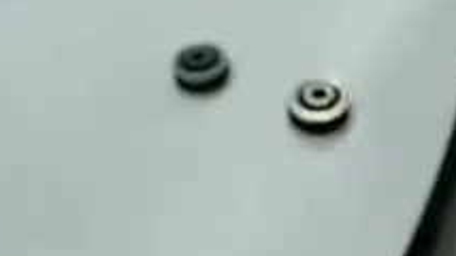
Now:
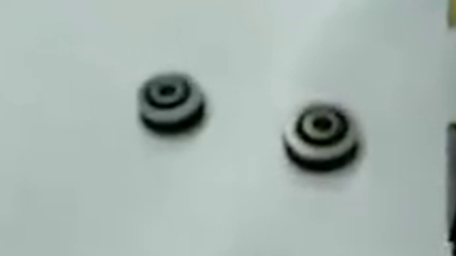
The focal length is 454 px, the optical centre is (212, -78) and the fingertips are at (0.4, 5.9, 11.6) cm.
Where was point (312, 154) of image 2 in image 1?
[310, 118]
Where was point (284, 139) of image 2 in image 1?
[287, 105]
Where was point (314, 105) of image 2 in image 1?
[316, 78]
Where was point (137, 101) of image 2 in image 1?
[171, 66]
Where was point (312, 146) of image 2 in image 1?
[310, 111]
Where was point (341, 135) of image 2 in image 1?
[335, 102]
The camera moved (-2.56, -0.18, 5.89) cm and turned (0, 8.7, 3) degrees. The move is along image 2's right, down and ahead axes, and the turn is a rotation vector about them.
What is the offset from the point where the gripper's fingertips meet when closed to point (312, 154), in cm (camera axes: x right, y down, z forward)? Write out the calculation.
In image 1: (310, 118)
Lens distortion: significant, but it mostly cancels in the depth
Corrected for the turn = (310, 118) rotated by (0, -8.7, -3) degrees = (249, 110)
Shift in x = 249 - 312 = -63 px
Pixels from centre = 249 - 212 = 37 px
Depth = (focal length * move right - pixels from centre * move ahead) / shift = (454 * (-2.56) - 37 * 5.89) / (-63) = (-1162.24 - 217.93) / (-63) = -1380.17 / (-63) = 21.9 cm
Right of the camera ~ 5.4 cm
Down from the camera ~ 12.6 cm
From the fingertips = (right, down, depth) - fingertips = (5.4, 12.6, 21.9) - (0.4, 5.9, 11.6) = (5.0, 6.7, 10.3) cm
Is that point where the fingertips would close? no
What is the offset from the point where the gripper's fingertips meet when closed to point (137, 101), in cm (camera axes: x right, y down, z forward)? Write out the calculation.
In image 1: (171, 66)
Lens distortion: too large to triangulate
Estimated depth ~ 26.5 cm
Right of the camera ~ -4.7 cm
Down from the camera ~ 11.2 cm
From the fingertips = (right, down, depth) - fingertips = (-4.7, 11.2, 26.5) - (0.4, 5.9, 11.6) = (-5.1, 5.3, 14.9) cm
Is that point where the fingertips would close? no
